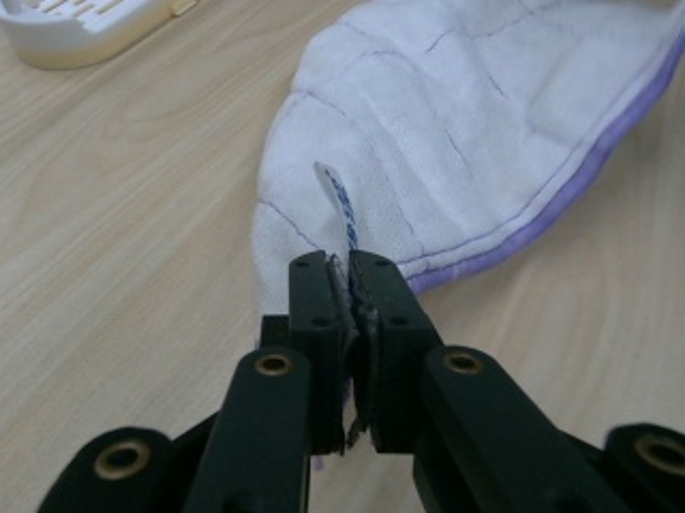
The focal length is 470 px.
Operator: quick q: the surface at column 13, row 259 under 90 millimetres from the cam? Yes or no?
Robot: No.
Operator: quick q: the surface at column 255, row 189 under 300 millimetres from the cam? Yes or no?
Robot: Yes.
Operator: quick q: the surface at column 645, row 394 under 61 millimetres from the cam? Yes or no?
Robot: No.
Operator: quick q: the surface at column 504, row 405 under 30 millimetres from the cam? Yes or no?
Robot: No.
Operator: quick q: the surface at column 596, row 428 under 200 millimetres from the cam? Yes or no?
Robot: Yes.
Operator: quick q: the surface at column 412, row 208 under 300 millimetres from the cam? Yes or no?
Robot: Yes.
